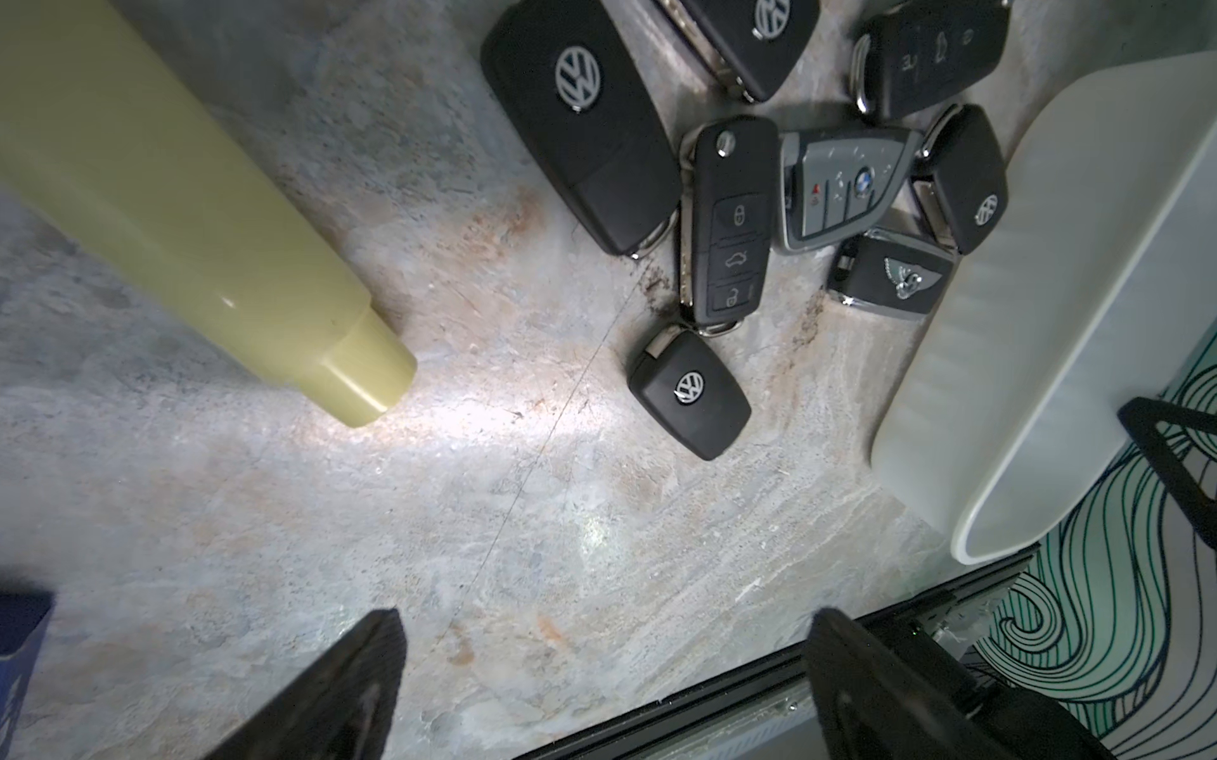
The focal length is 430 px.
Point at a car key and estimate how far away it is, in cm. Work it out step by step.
Location: (564, 80)
Endpoints: (533, 155), (645, 90)
Apparent size = √((645 - 533)² + (155 - 90)²) = 129 px
Physical size ≈ 3.4 cm
Depth = focal length · physical size / apparent size = 430 · 3.4 / 129 = 11.3 cm
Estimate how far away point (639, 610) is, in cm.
23.9
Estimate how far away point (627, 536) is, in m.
0.209
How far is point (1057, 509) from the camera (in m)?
0.292
